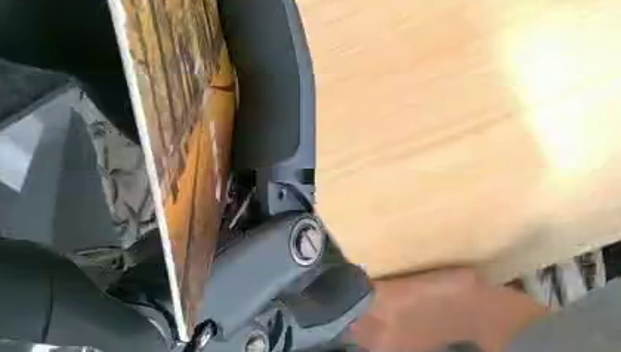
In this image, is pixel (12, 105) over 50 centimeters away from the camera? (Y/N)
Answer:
Y
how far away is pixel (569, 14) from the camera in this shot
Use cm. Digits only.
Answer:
31.9
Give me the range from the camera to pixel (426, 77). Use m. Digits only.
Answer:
0.329
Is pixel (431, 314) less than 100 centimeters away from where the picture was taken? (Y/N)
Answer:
Y
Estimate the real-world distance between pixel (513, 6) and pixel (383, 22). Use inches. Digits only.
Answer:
2.5
